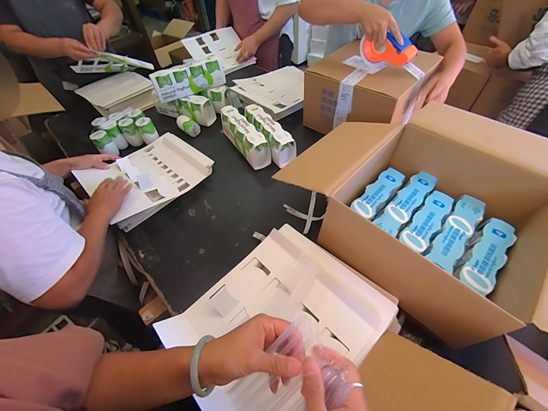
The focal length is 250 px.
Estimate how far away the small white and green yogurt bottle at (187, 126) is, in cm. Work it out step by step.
Endpoints: (177, 117), (199, 134)
Actual span ≈ 11.1 cm
Span in the image = √((199 - 177)² + (134 - 117)²) = 28 px
Depth = focal length · actual span / span in the image = 250 · 11.1 / 28 = 99.1 cm
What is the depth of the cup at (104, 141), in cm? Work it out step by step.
Endpoints: (99, 129), (118, 156)
Actual span ≈ 11.7 cm
Span in the image = √((118 - 99)² + (156 - 129)²) = 33 px
Depth = focal length · actual span / span in the image = 250 · 11.7 / 33 = 88.6 cm
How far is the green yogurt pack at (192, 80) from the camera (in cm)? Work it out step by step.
Endpoints: (155, 88), (222, 68)
Actual span ≈ 27.5 cm
Span in the image = √((222 - 155)² + (88 - 68)²) = 70 px
Depth = focal length · actual span / span in the image = 250 · 27.5 / 70 = 98.2 cm
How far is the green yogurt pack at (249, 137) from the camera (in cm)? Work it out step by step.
Endpoints: (221, 108), (268, 165)
Actual span ≈ 26.3 cm
Span in the image = √((268 - 221)² + (165 - 108)²) = 74 px
Depth = focal length · actual span / span in the image = 250 · 26.3 / 74 = 88.9 cm
